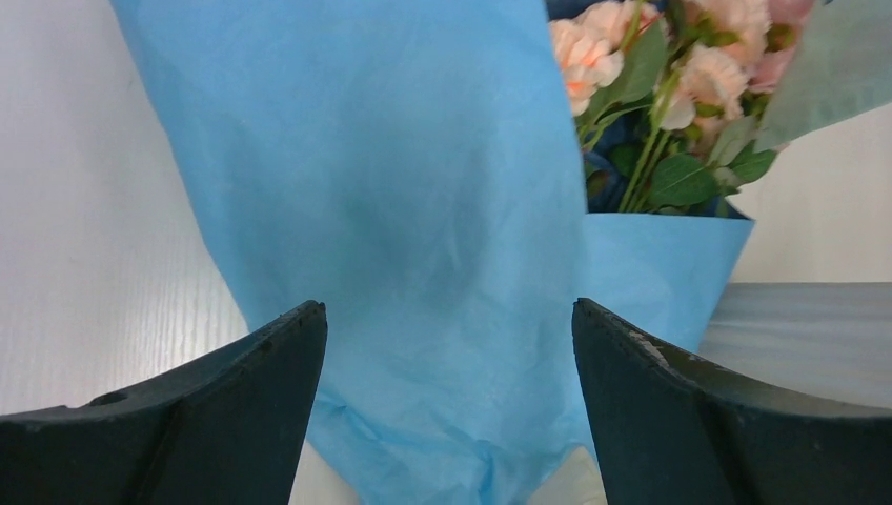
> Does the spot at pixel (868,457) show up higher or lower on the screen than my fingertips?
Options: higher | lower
lower
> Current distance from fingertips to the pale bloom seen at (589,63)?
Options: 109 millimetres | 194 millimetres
194 millimetres
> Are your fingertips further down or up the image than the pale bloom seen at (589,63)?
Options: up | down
down
